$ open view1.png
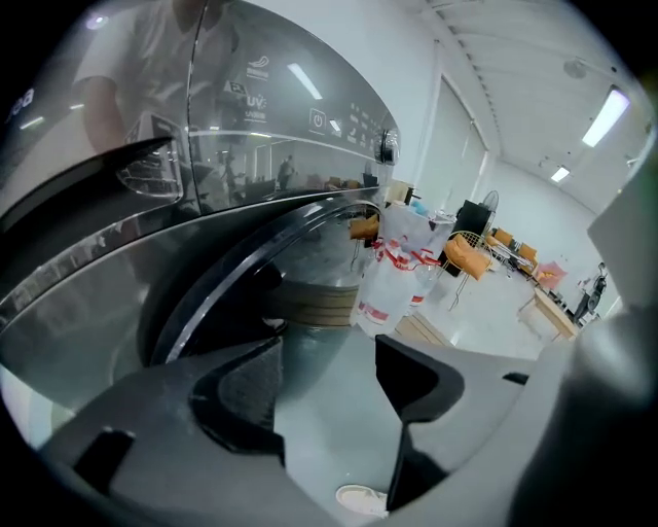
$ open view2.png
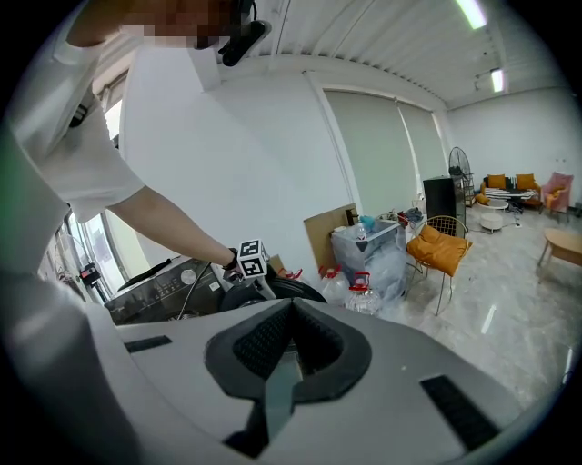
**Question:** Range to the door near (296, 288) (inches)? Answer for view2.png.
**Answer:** 18.9 inches.

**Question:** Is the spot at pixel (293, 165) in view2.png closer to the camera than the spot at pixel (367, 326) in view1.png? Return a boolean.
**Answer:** False

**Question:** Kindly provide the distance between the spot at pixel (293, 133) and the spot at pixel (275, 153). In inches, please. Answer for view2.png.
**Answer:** 11.6 inches.

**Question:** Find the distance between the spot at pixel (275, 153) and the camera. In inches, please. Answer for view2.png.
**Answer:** 47.5 inches.

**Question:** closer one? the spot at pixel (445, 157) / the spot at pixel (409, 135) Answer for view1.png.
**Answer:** The spot at pixel (409, 135).

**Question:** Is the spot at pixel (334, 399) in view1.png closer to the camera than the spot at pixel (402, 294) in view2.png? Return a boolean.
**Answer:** True

